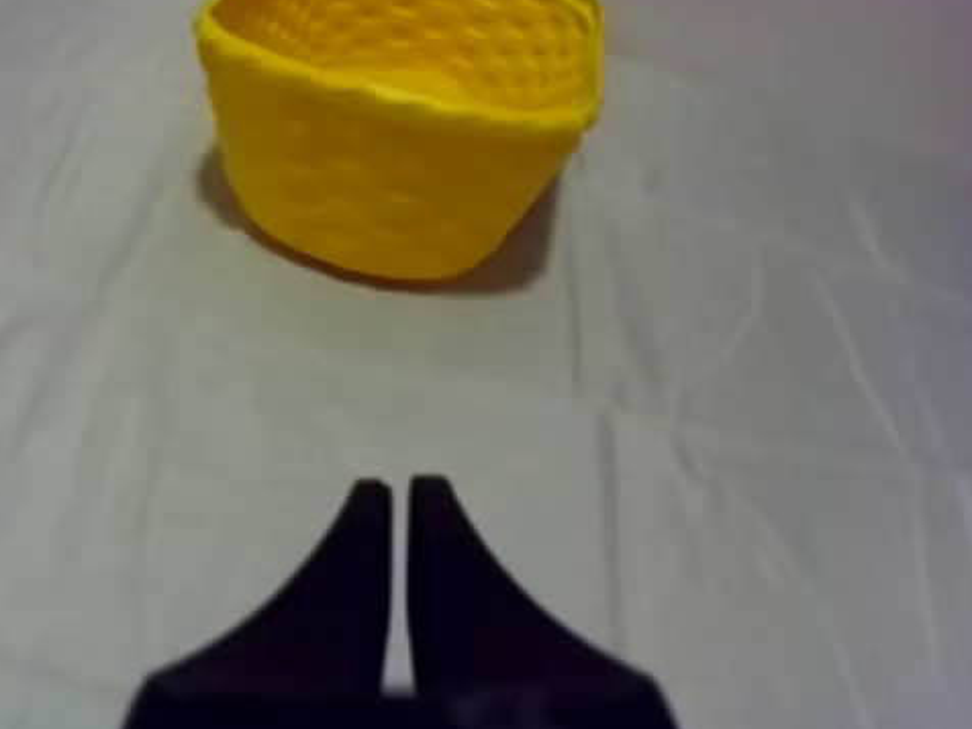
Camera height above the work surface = 10.2 inches
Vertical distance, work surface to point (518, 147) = 3.7 inches
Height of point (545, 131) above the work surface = 4.0 inches
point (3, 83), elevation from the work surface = 0.0 inches
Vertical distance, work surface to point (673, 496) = 0.0 inches
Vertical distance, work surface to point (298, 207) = 1.4 inches
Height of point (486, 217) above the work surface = 1.9 inches
